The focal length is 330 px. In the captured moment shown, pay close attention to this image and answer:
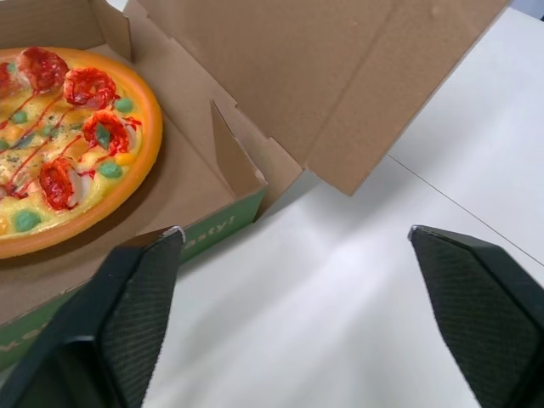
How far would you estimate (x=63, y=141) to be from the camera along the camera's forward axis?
20.3 cm

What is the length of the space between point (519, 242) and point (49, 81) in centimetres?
33.2

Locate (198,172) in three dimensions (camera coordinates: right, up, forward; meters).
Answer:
(-0.052, 0.023, 0.233)

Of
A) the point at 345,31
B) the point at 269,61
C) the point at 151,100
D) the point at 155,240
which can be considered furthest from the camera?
the point at 151,100

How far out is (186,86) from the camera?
0.24m

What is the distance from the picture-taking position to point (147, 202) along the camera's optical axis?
0.719ft

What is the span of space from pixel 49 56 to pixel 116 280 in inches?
9.05

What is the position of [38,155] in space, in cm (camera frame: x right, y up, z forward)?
(-13.9, 2.9, 19.6)

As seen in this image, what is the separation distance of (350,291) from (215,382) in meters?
0.09

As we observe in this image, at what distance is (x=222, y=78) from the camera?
221 mm

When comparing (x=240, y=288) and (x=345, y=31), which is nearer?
(x=345, y=31)

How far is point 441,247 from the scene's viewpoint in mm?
86

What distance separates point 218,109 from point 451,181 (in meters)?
0.18

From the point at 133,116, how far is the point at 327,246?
0.15 m

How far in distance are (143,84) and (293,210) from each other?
0.14 meters

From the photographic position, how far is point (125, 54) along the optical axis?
0.877ft

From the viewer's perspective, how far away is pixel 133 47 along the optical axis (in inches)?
10.52

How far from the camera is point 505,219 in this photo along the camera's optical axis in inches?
9.07

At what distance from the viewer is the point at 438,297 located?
8.9cm

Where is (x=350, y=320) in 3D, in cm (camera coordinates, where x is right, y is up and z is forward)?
(4.3, -6.5, 18.6)

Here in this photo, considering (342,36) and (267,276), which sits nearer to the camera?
(342,36)

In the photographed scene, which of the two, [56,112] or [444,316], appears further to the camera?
[56,112]

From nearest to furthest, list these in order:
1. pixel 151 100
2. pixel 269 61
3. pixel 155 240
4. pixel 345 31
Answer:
1. pixel 155 240
2. pixel 345 31
3. pixel 269 61
4. pixel 151 100
